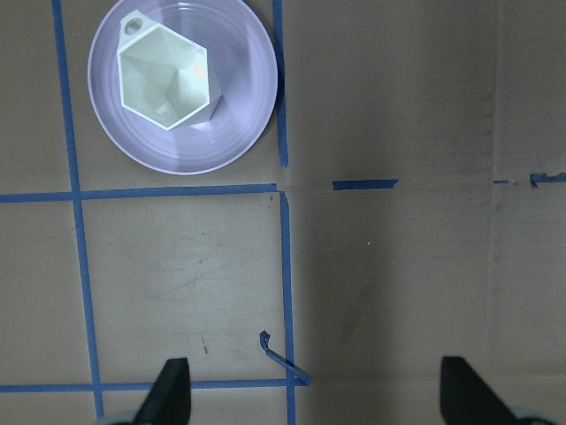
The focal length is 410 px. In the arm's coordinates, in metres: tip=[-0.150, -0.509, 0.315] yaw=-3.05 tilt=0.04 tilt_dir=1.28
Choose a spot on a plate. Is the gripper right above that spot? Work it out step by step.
Plate: at (226, 27)
Where the gripper would land: (299, 225)
Offset right in the picture ≈ -0.077 m
Offset up in the picture ≈ 0.217 m
Picture right, in the arm's axes = (cos(yaw), sin(yaw)) = (cos(-3.05), sin(-3.05)) = (-0.996, -0.091)
Picture up, in the arm's axes = (-sin(yaw), cos(yaw)) = (0.091, -0.996)
Move = offset right × picture right + offset up × picture up = -0.077 × (-0.996, -0.091) + 0.217 × (0.091, -0.996) = (0.096, -0.209) m
Goal = tip + move = (-0.150, -0.509) + (0.096, -0.209) = (-0.054, -0.718) m
Length of the move = √(0.096² + (-0.209)²) = 0.230 m
Lined up (within 0.02 m)? 0.230 ≥ 0.02, so no
